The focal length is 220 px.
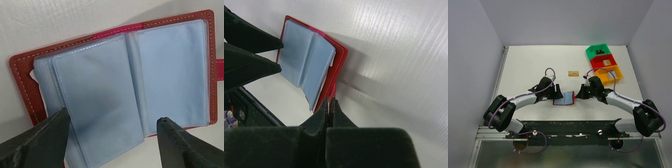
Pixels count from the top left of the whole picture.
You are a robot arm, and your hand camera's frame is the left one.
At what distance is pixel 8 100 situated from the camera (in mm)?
144

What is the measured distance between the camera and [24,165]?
84mm

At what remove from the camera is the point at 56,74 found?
0.14m

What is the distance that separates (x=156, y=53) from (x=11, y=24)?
104mm

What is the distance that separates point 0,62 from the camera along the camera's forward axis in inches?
5.41

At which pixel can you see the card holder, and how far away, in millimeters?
(22, 77), 143 millimeters

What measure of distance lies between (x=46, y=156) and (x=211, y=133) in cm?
22.9

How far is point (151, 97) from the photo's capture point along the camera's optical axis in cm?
18.7

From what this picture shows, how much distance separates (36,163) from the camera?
3.76 inches

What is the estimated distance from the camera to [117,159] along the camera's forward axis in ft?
0.66

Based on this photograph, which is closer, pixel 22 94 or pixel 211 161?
pixel 211 161

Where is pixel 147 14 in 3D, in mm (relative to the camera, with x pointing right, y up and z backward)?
(29, 57, -184)

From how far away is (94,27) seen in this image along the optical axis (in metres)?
0.16

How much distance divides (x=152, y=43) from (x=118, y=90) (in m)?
0.04

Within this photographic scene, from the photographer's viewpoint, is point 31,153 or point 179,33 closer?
point 31,153

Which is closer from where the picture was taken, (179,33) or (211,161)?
(211,161)

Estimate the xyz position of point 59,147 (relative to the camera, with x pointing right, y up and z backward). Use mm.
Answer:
(-30, -37, -128)

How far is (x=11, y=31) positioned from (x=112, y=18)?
0.234 feet
